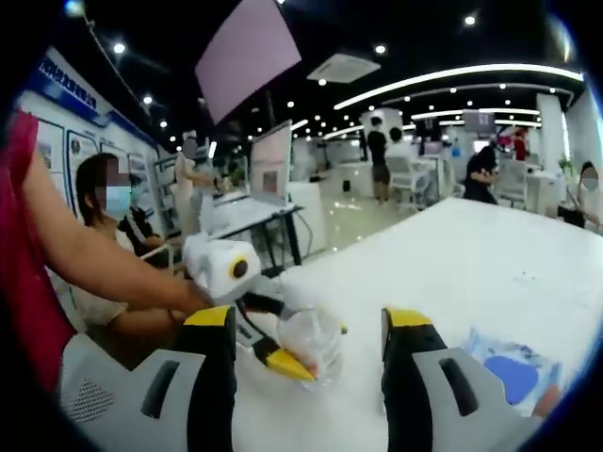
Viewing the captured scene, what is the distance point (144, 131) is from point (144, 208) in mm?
1781

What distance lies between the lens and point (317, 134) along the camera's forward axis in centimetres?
468.8

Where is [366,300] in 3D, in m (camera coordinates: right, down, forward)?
(0.113, 0.148, 0.345)

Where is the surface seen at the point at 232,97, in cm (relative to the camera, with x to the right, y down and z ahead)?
(-26.5, -45.0, 58.6)

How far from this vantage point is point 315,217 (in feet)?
6.705

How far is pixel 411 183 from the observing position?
259.2 centimetres

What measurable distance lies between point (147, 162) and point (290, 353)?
4554 millimetres

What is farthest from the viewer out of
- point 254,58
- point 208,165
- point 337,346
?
point 208,165

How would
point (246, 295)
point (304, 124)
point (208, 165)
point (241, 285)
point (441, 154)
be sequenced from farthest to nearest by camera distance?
point (304, 124) > point (208, 165) > point (441, 154) > point (246, 295) > point (241, 285)

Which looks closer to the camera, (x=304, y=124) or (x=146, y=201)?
(x=146, y=201)

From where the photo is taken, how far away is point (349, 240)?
243.6 cm

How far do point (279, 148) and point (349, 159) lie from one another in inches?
180.81

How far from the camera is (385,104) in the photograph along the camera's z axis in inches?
170.03

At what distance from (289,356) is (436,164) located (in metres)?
3.711

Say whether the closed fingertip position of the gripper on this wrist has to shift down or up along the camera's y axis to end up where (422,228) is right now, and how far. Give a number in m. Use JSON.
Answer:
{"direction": "up", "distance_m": 0.034}

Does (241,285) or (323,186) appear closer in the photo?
(241,285)

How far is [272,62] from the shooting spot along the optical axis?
0.402m

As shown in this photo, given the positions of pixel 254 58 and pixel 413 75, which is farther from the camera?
pixel 413 75

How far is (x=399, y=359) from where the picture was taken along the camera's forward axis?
6.0cm

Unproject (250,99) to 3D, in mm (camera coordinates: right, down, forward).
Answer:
(-179, -396, 541)

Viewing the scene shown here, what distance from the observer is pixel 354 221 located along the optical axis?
3.073m

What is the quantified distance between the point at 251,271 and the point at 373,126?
3.525 meters

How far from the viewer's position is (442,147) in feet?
8.616

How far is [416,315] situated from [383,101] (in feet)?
18.466

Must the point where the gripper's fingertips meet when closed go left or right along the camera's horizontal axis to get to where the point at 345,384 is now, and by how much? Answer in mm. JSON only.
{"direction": "right", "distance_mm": 39}

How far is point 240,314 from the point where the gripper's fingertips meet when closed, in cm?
12.1

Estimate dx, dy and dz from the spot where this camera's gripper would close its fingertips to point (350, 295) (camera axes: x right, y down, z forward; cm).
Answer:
(7.6, 9.0, 24.5)
